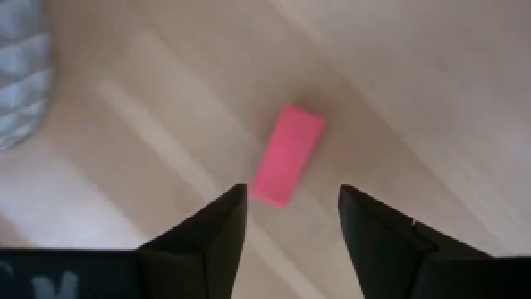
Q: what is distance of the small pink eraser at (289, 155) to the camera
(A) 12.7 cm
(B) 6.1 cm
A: A
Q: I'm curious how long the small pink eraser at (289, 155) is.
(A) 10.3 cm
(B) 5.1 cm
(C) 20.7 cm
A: B
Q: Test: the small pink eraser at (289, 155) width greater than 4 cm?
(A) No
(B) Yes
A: A
